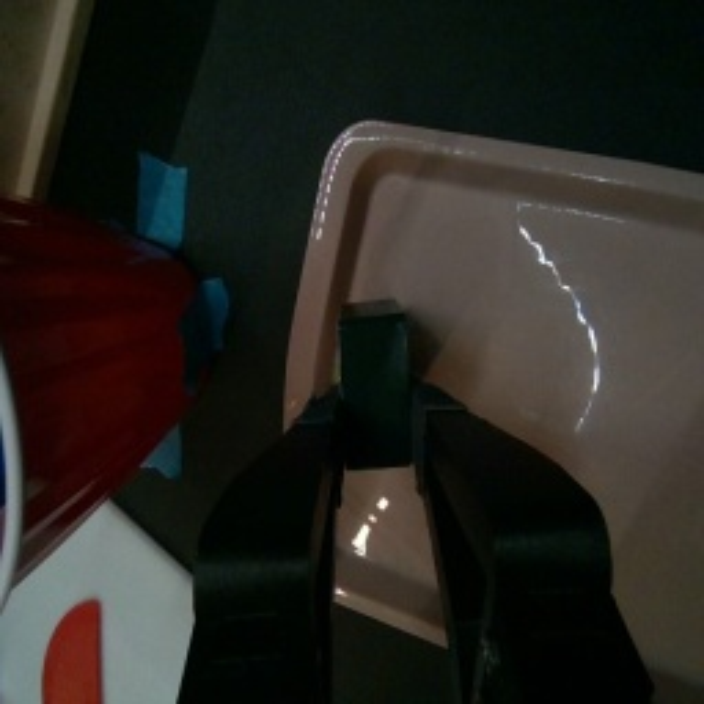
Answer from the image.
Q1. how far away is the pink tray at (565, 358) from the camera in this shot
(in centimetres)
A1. 16.0

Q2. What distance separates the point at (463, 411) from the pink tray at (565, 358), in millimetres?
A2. 69

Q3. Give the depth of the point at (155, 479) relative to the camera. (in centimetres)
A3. 21.2

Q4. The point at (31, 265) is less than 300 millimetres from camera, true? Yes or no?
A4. yes

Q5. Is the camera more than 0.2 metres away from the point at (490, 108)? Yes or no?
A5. no

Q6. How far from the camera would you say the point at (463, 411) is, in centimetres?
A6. 11.3

